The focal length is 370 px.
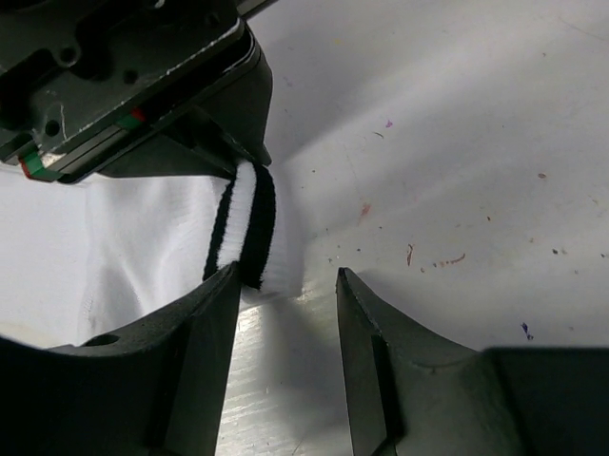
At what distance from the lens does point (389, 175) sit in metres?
0.168

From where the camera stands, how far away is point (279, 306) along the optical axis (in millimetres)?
165

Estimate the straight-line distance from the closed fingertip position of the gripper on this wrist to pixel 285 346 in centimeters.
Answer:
3.4

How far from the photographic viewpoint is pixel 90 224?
0.629 ft

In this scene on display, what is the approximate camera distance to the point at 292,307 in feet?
0.537

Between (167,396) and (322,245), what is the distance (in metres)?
0.104

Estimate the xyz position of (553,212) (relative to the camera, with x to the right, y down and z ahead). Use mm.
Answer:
(101, -7, 149)

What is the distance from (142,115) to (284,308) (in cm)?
10.4

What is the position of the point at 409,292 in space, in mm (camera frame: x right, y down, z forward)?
(44, 26, 155)

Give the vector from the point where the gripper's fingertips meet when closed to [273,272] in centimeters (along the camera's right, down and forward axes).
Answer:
(-0.7, 0.0, 1.1)

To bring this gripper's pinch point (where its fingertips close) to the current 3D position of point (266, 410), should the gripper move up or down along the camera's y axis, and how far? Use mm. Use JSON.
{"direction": "down", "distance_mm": 59}

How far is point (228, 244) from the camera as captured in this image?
0.503 feet

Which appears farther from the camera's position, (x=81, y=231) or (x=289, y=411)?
(x=81, y=231)

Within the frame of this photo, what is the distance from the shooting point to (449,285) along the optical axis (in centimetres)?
15.2

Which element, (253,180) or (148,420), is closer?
(148,420)

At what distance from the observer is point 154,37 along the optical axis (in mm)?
75

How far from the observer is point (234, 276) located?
137 millimetres

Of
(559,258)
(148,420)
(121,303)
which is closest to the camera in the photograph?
(148,420)

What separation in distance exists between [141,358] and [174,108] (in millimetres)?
57

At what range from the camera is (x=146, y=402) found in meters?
0.063

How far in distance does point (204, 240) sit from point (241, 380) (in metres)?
0.064

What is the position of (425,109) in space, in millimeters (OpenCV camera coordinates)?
(56, -56, 171)

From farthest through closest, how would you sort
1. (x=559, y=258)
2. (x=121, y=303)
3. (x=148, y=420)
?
1. (x=121, y=303)
2. (x=559, y=258)
3. (x=148, y=420)

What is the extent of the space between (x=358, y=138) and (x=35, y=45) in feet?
0.424

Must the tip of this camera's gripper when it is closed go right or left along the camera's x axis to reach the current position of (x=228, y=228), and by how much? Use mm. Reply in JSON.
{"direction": "left", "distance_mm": 25}

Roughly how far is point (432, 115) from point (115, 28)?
0.445 ft
